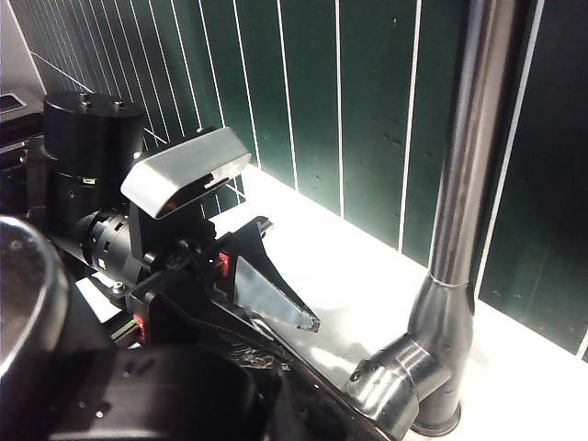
How much farther than point (518,25) is point (28,200) from the camera? No need to be exact.
=> 0.12 m
Which is the closer of the two, point (311,98) or point (491,378)?
=> Point (491,378)
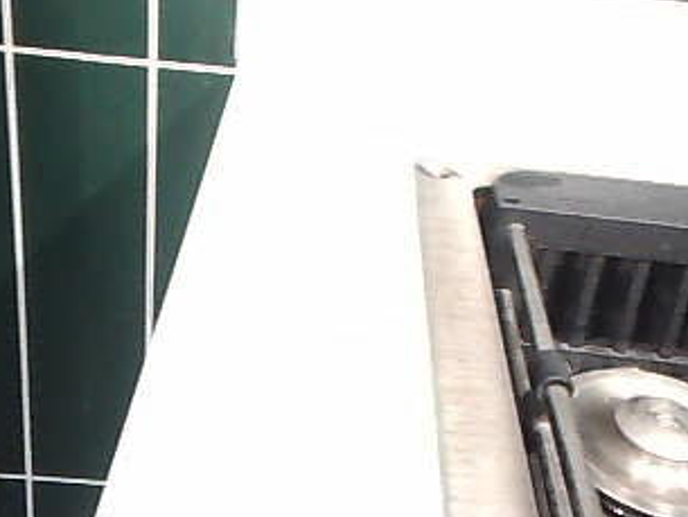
How much farther than the white speckled counter at (287,405) is the round shiny metal drain cover at (668,448) from the camera? No need to be exact.
=> 0.08 m
Which is the closer of the two, point (571,107) or point (393,509)?
=> Point (393,509)
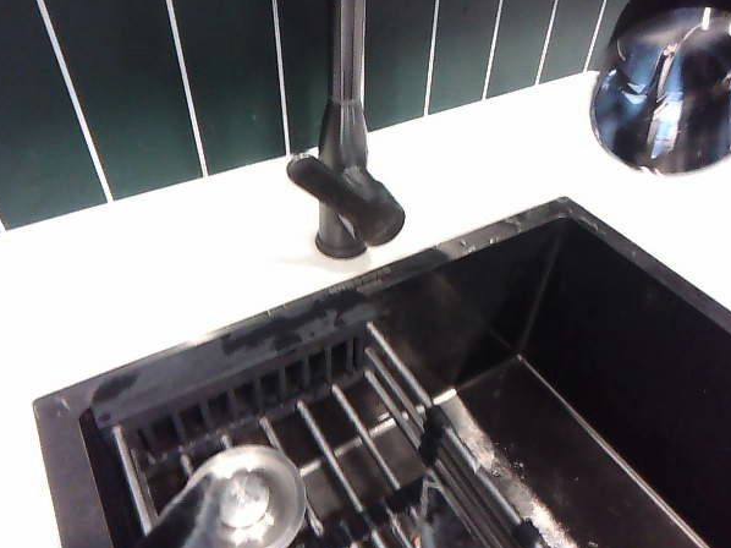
Which is the closer of the two, the rack bars at (328,451) or point (461,118)?
=> The rack bars at (328,451)
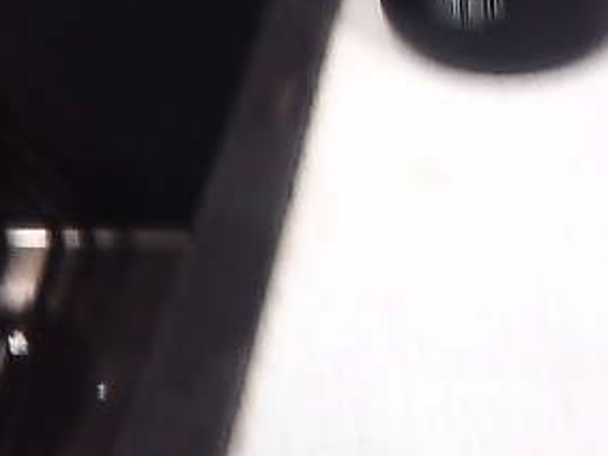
Which is the closer of the two, point (344,48) or point (5,115)?
=> Point (344,48)
